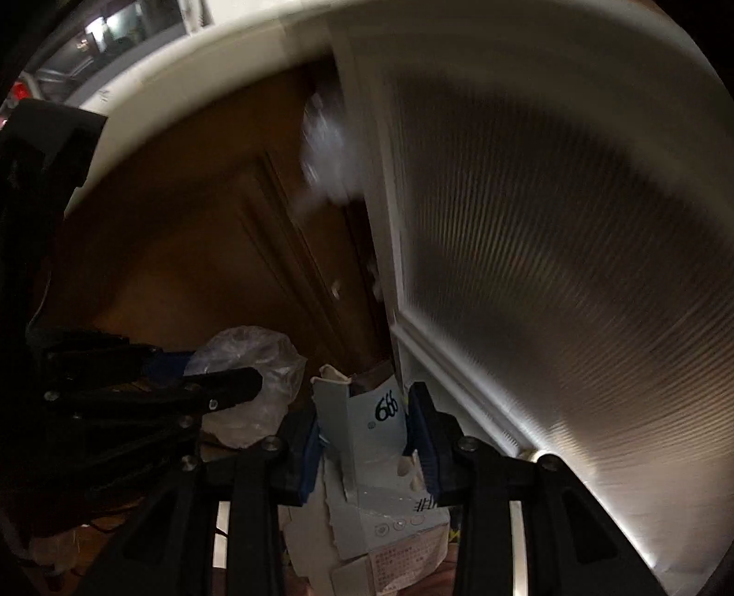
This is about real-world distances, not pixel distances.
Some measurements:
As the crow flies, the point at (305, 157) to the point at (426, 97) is 116 mm.
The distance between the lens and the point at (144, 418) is 74 mm.
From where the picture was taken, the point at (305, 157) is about 202 mm away.
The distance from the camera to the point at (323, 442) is 97 mm.
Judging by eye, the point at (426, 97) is 117 mm from the camera.
